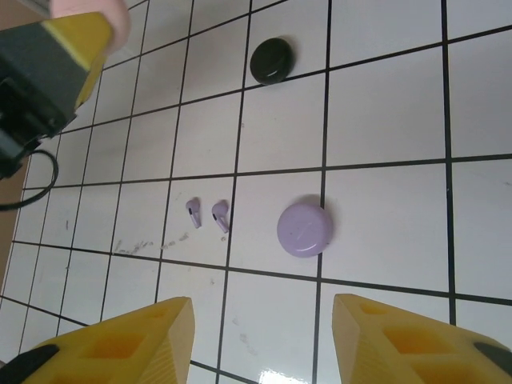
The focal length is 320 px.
Operator: As the camera sees it, how much left or right, up or down, and forward or back does the small pink plastic earbud at (219, 210) need to travel to get to the round lilac case at (305, 226)?
Robot: 8.1 centimeters right, 1.1 centimeters down, 6.6 centimeters back
Operator: If the robot picked up the round lilac case at (305, 226), which horizontal direction would it need to carry it to reach the pink case at (116, 20)?
Robot: left
Operator: To reach the pink case at (116, 20) in this image, which way should the round lilac case at (305, 226) go vertically?
Robot: up
Operator: If the camera-carrying gripper advances 40 centimeters, do the fingertips travel past the point even with the pink case at (116, 20)?
Robot: yes
